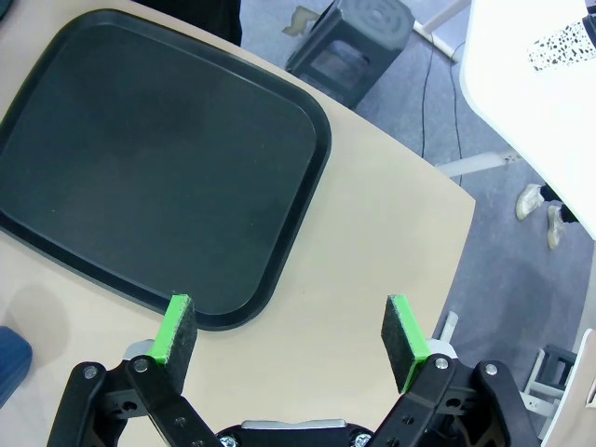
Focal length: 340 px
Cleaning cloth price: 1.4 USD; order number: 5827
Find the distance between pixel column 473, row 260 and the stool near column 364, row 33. Around 3.8 feet, point to point.
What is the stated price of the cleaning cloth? The stated price of the cleaning cloth is 1.4 USD.
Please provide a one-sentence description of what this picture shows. An open two-fingered gripper with green-edged fingertips is positioned over a light-coloured surface that holds an empty dark tray, with a grey floor visible beyond.
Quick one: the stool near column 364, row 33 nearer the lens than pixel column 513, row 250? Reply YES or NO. YES
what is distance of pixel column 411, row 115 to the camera Around 4.8 feet.
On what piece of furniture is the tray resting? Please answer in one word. Table
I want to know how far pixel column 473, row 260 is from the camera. 5.0 feet from the camera.
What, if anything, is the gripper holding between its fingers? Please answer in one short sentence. The gripper is not holding anything.
